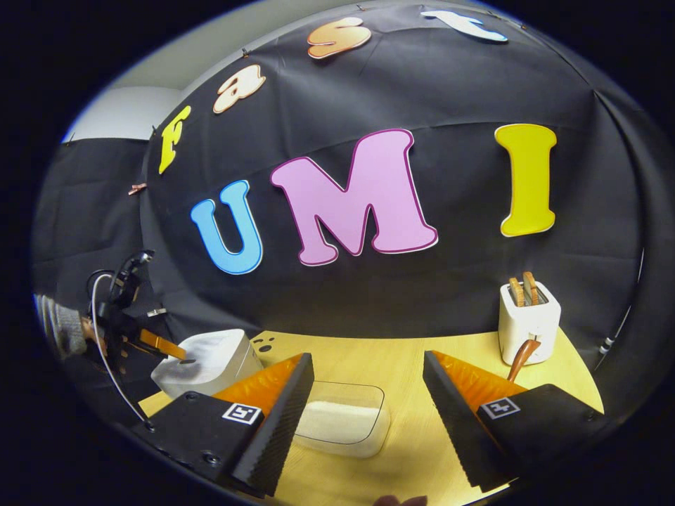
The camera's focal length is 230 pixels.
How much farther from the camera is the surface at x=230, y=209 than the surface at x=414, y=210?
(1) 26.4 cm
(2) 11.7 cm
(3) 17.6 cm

3

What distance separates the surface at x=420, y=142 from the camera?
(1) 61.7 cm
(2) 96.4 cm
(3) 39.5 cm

3

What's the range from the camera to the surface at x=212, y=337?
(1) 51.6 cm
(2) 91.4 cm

1

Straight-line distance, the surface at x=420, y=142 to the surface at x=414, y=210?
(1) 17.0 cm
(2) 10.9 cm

1

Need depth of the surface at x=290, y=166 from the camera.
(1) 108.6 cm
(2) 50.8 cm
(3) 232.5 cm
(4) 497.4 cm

2

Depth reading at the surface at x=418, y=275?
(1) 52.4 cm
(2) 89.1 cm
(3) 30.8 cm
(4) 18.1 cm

1

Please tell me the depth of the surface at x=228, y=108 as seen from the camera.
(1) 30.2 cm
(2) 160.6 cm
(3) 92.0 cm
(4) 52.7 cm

4

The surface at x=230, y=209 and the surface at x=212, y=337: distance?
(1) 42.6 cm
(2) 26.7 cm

1

